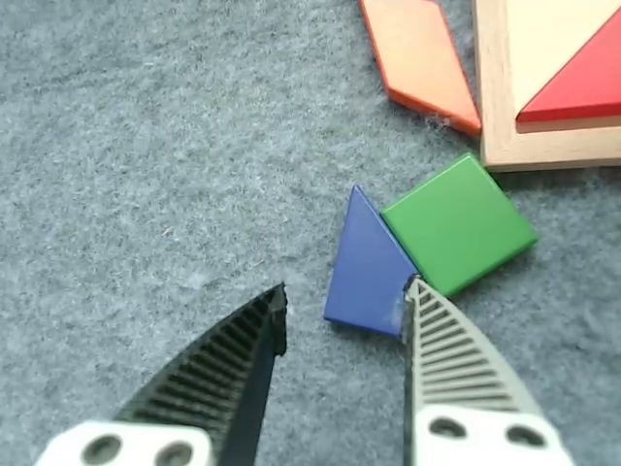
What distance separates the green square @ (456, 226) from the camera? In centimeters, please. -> Roughly 13.7 cm.
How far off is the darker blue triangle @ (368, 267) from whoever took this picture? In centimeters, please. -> Roughly 14.1 cm.
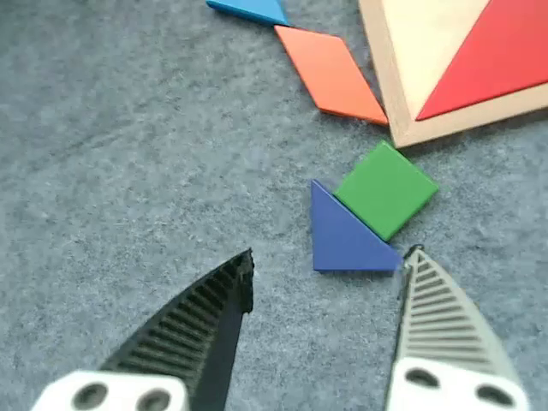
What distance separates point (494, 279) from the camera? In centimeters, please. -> Roughly 18.1 cm.
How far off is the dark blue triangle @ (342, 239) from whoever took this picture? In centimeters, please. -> Roughly 18.8 cm.
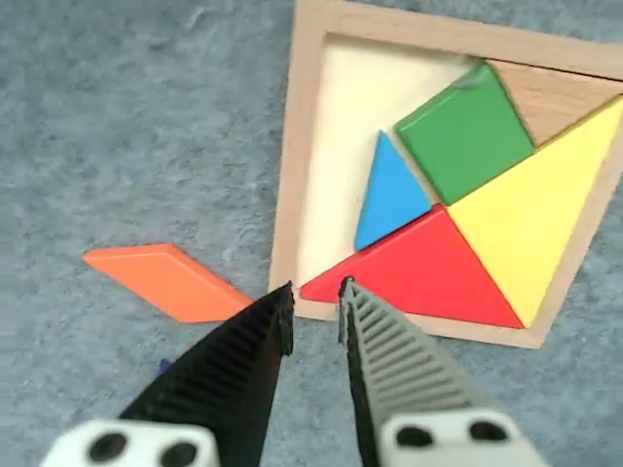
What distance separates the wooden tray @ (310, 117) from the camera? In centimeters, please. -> Roughly 15.7 cm.
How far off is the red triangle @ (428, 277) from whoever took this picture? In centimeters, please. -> Roughly 17.7 cm.
